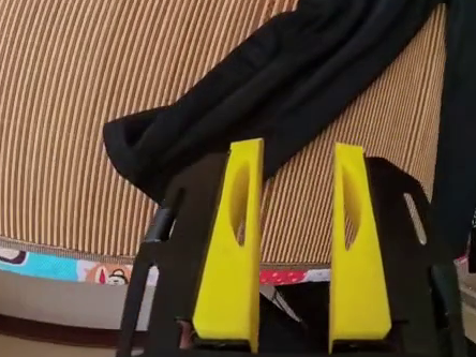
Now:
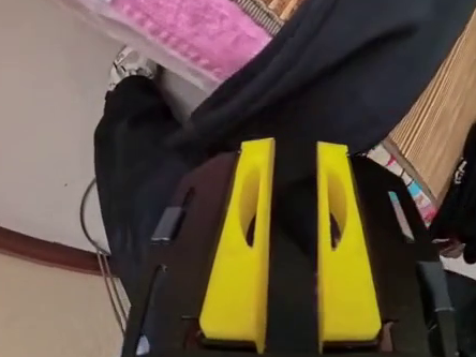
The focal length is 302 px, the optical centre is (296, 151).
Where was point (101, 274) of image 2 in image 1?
hidden
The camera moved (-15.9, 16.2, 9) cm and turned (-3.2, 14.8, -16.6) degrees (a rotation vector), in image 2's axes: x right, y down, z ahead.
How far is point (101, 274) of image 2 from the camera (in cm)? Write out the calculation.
In image 1: hidden, so can't triangulate
Estimated depth ≈ 91.3 cm
